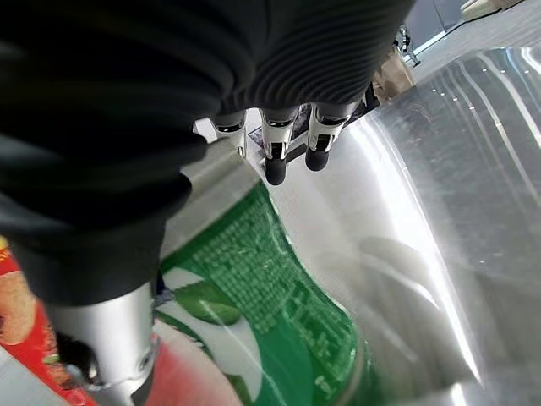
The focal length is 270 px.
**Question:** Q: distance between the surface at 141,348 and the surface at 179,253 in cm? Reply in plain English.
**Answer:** Estimated: 3.0 cm.

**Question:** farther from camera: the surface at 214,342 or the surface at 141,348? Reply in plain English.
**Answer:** The surface at 214,342, it's more distant.

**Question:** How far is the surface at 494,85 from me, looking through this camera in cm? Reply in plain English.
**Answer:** 25.9 cm or so.

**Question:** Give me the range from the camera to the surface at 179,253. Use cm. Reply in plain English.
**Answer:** 8.9 cm, roughly.

